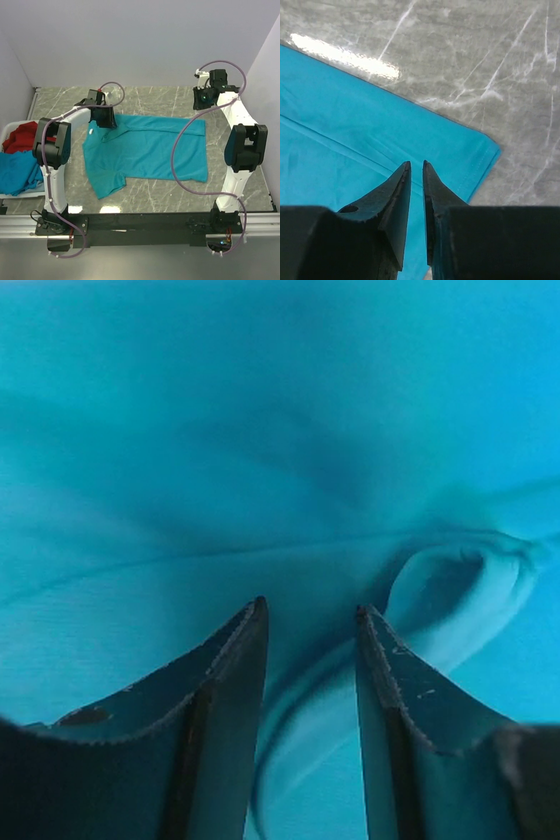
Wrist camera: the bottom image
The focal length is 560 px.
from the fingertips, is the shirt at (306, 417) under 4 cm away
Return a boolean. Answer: false
